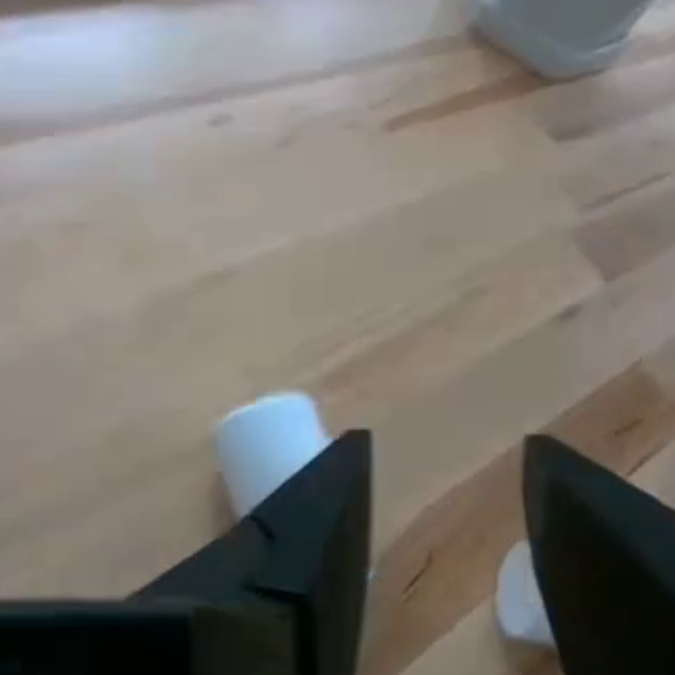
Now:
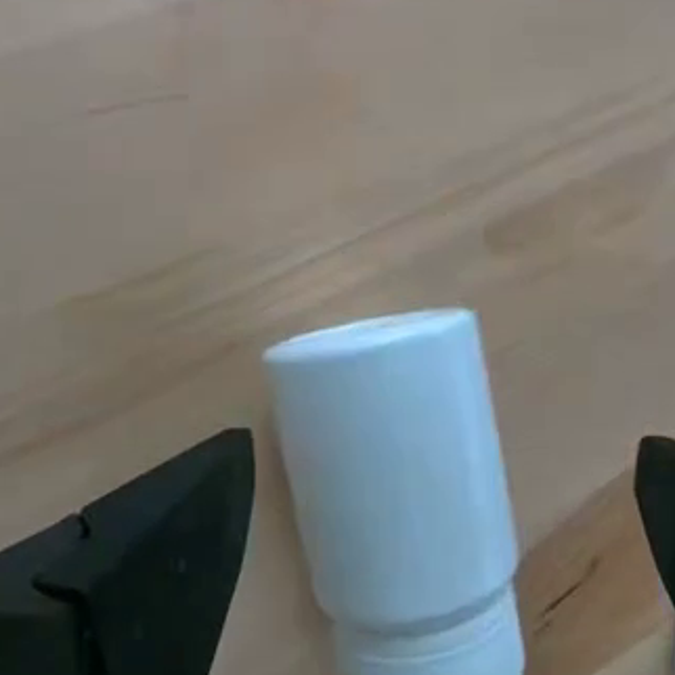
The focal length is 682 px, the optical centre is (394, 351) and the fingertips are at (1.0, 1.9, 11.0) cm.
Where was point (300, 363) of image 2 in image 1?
[230, 421]
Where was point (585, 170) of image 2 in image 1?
[375, 344]
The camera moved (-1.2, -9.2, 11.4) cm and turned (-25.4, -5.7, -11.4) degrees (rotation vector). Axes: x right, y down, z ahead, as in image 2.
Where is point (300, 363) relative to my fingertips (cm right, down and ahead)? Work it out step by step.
In image 1: (230, 421)
Lens distortion: small
Without the rotation = (230, 421) rotated by (25.4, 5.7, 11.4) degrees = (313, 83)
Disparity in y = 83 - 363 = -280 px
Pixels from centre = 83 - 351 = -268 px
Depth = (focal length · move down - pixels from centre · move ahead) / disparity = (682 · (-9.2) - (-268) · 11.4) / (-280) = (-6274.4 - (-3055.2)) / (-280) = -3219.2 / (-280) = 11.5 cm
Right of the camera = (x - centre x) · depth / focal length = (300 - 394) · 11.5 / 682 = -1.6 cm
Down from the camera = (y - centre y) · depth / focal length = (363 - 351) · 11.5 / 682 = 0.2 cm
Offset = (right, down, depth) - fingertips = (-1.6, 0.2, 11.5) - (1.0, 1.9, 11.0) = (-2.6, -1.7, 0.5) cm
Between the fingers? maybe
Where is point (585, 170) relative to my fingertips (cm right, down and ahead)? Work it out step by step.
In image 1: (375, 344)
Lens distortion: small
Without the rotation = (375, 344) rotated by (25.4, 5.7, 11.4) degrees = (480, 23)
Disparity in y = 23 - 170 = -147 px
Pixels from centre = 23 - 351 = -328 px
Depth = (focal length · move down - pixels from centre · move ahead) / disparity = (682 · (-9.2) - (-328) · 11.4) / (-147) = (-6274.4 - (-3739.2)) / (-147) = -2535.2 / (-147) = 17.2 cm
Right of the camera = (x - centre x) · depth / focal length = (585 - 394) · 17.2 / 682 = 4.8 cm
Down from the camera = (y - centre y) · depth / focal length = (170 - 351) · 17.2 / 682 = -4.6 cm
Offset = (right, down, depth) - fingertips = (4.8, -4.6, 17.2) - (1.0, 1.9, 11.0) = (3.8, -6.5, 6.2) cm
Between the fingers? no
